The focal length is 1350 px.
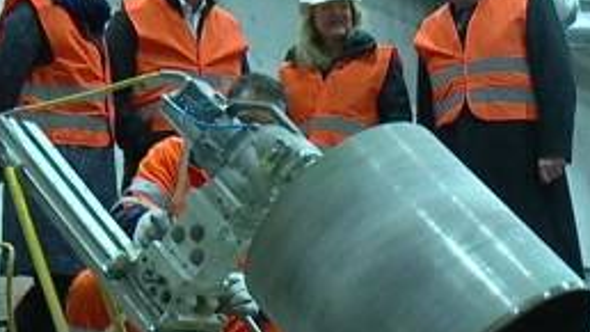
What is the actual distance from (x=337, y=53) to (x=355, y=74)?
74mm

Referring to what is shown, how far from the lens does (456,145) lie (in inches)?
133

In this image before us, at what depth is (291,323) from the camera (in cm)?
176

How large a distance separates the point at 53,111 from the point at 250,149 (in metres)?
1.21

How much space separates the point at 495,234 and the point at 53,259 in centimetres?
165

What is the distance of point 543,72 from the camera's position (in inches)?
131

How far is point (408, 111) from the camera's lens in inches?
139

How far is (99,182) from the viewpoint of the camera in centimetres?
320

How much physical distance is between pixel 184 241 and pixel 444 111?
51.6 inches

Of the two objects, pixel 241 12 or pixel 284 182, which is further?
pixel 241 12

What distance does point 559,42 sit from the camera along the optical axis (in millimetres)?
3328

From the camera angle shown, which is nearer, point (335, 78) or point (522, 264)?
point (522, 264)

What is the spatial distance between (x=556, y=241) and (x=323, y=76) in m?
0.74

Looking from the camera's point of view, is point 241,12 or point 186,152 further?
point 241,12

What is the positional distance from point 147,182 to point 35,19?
652mm

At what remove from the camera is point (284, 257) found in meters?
1.76

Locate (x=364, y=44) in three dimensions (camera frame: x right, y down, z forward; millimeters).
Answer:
(182, -316, 3526)

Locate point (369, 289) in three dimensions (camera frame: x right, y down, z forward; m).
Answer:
(0.09, 0.15, 1.66)

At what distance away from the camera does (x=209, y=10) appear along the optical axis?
3.50 m

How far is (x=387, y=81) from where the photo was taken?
3533 mm

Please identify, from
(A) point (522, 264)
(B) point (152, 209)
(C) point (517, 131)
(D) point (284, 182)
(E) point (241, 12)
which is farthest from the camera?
(E) point (241, 12)

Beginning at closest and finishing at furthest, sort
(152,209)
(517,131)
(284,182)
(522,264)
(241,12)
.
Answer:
(522,264)
(284,182)
(152,209)
(517,131)
(241,12)

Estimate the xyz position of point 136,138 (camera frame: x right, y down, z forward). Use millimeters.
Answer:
(-380, -66, 3300)
